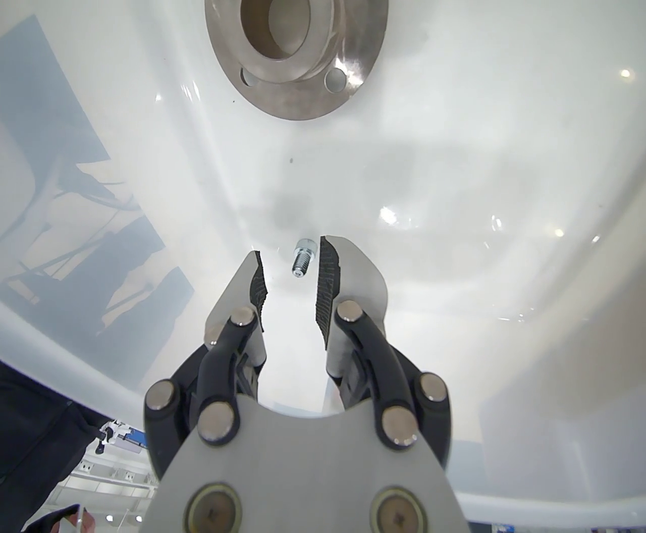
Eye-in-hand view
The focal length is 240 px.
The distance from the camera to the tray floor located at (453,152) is 0.09 metres.
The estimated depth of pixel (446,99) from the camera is 0.08 metres.
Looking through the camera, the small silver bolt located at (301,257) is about 0.14 metres away.
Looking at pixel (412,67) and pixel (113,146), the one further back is pixel (113,146).
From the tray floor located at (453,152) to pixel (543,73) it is 0.03 metres.
